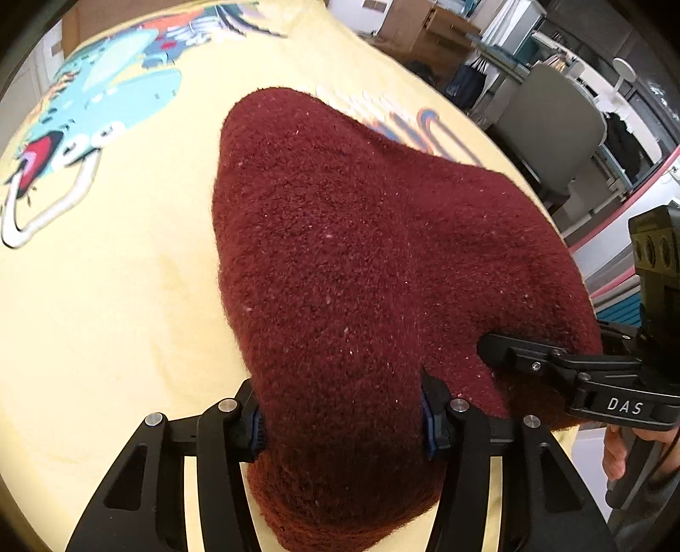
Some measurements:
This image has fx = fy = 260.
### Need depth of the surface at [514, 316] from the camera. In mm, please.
118 mm

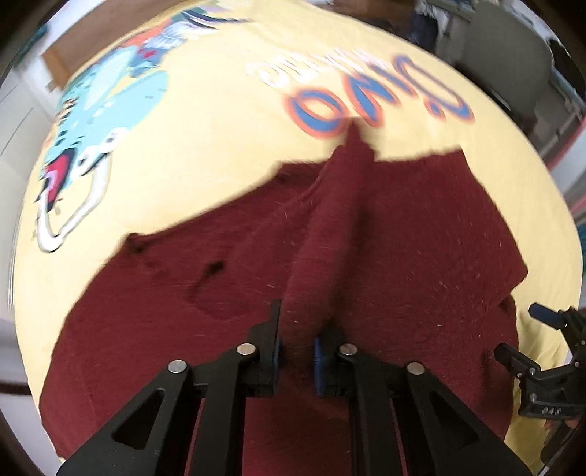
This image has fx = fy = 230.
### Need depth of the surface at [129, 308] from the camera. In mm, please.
144 mm

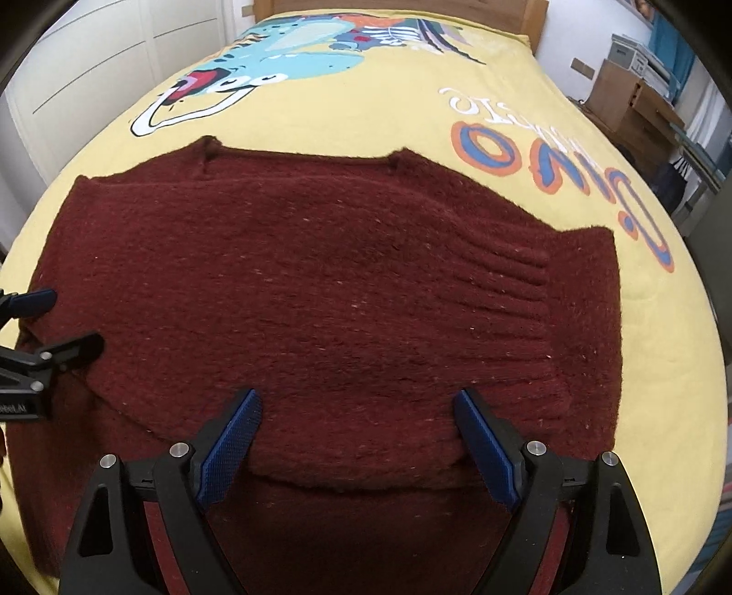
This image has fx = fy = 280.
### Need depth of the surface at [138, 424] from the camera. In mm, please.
94 mm

